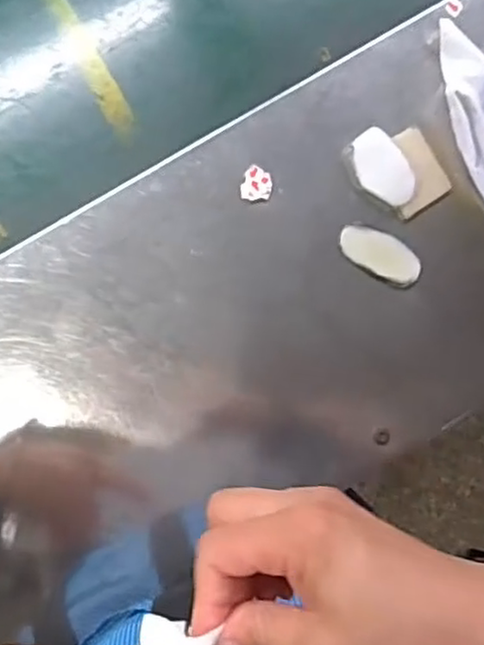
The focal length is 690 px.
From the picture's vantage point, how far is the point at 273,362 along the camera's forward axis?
492mm

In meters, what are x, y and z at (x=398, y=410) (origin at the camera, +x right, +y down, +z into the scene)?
(0.112, 0.064, 0.509)

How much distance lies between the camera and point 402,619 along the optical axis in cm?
24.1

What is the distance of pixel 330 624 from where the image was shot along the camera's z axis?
0.811ft

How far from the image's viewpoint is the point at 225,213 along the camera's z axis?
1.587 feet

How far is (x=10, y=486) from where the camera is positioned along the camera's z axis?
0.632m

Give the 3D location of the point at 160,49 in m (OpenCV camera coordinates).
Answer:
(-0.061, -0.202, 0.504)

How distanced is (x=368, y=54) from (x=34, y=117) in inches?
9.62

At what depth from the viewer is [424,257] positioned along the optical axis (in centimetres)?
50.9

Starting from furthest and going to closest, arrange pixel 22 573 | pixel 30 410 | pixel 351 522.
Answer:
pixel 22 573 → pixel 30 410 → pixel 351 522

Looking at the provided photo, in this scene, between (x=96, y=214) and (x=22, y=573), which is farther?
(x=22, y=573)

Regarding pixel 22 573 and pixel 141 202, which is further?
pixel 22 573

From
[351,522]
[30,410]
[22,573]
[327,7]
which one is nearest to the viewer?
[351,522]

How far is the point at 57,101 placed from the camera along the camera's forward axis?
1.615ft

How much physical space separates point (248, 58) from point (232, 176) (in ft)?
0.334

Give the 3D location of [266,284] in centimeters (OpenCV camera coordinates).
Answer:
(1.6, -2.7, 48.9)

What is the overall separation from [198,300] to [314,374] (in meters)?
0.099

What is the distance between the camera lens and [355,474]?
50.5 centimetres

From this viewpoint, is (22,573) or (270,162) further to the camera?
(22,573)

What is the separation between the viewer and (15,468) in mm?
633

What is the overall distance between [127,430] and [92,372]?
0.160 ft

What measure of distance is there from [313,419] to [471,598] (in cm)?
26.0

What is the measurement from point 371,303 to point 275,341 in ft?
0.247
